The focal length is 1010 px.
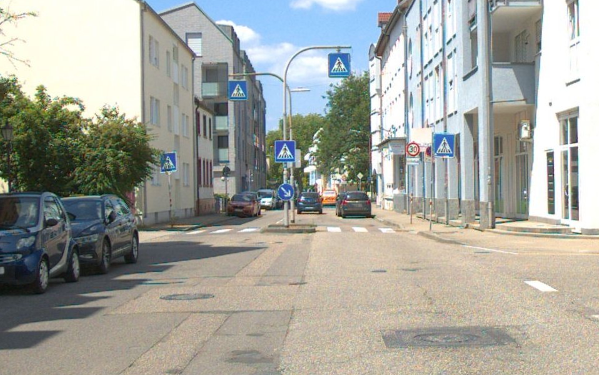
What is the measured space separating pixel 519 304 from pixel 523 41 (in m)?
23.1

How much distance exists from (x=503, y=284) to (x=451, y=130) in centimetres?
2535

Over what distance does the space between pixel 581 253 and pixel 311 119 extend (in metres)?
17.2

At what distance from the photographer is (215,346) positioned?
1001cm

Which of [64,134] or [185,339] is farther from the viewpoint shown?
[64,134]

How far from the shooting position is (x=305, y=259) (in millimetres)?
21773

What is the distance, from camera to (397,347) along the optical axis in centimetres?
950

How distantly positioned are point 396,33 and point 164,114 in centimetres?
1680

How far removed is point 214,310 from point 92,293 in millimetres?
3604

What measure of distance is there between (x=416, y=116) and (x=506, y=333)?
140 ft

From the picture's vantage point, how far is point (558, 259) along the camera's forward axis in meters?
19.7

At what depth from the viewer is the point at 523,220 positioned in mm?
32113

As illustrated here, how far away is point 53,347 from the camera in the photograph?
10.3m

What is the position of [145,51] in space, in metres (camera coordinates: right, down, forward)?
(-7.07, -5.99, 47.10)

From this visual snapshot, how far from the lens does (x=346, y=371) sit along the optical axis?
848cm

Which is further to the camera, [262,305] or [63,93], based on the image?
[63,93]

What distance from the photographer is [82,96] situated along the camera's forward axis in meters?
45.9

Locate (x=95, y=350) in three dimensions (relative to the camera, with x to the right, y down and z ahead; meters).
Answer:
(-1.98, 1.51, 9.99)

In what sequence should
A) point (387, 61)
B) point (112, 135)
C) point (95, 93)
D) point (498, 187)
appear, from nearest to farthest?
point (498, 187), point (112, 135), point (95, 93), point (387, 61)

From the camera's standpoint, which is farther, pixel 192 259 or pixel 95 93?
pixel 95 93

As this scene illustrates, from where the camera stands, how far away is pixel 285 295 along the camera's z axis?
14419 millimetres

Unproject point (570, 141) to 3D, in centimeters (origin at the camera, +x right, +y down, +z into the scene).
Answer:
(780, -127, 2862)

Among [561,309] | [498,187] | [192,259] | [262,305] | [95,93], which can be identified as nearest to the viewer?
[561,309]
